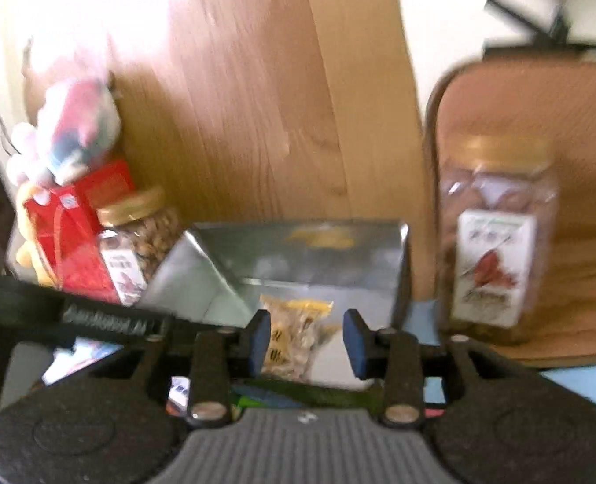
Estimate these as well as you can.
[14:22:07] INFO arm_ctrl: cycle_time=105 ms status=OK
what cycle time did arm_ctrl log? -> 105 ms
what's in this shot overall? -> A wrist-camera view of black gripper jaws in front of a grey metallic-looking bin with a snack packet in it, with gold-lidded jars, a red box and soft toys around it.
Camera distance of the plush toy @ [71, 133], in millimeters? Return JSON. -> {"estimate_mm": 352}
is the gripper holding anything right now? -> No, the jaws are open and nothing appears to be gripped; a packet is just visible between them.
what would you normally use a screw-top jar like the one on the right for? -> It's for storing food such as nuts or snacks and keeping it fresh.
